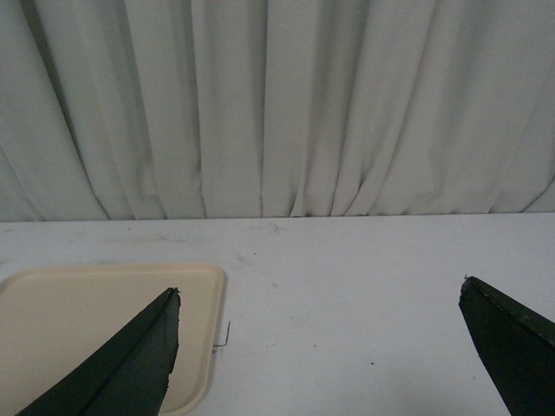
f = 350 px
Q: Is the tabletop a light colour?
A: Yes, it is whitish.
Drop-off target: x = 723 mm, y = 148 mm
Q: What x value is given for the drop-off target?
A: 723 mm
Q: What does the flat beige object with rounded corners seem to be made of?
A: Probably plastic.
Q: Please verify whether the lens is less than 190 mm from the spot at <78, 321>. True or false?
A: False
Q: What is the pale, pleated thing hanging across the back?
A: It looks like a curtain.
